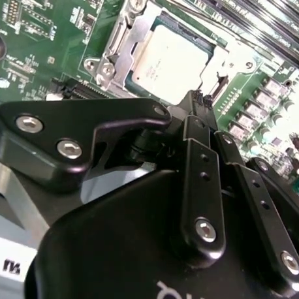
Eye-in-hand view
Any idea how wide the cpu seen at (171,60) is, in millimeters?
around 43 millimeters
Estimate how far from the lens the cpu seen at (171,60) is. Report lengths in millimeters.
around 171 millimeters
